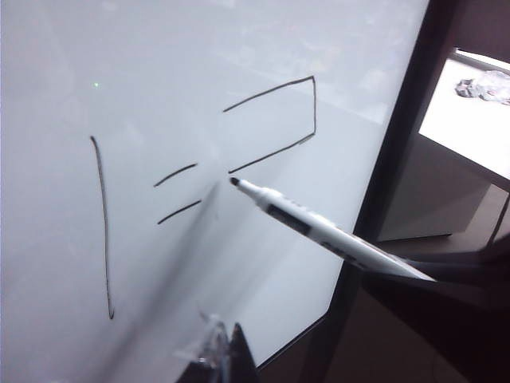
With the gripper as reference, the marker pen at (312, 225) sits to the right.
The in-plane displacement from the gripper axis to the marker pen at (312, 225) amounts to 3.7 centimetres right and 3.7 centimetres down.
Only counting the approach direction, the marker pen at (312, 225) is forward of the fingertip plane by 10.7 centimetres.
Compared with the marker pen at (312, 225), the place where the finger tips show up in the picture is lower.
